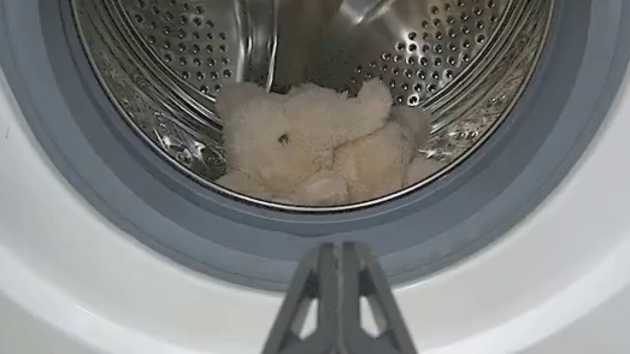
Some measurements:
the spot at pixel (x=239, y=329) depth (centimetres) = 42.2
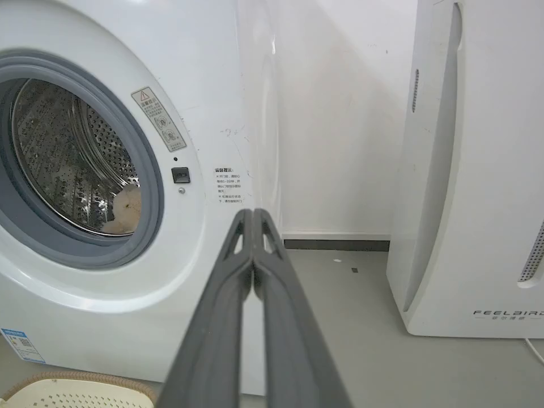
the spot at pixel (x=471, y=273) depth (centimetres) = 55.6
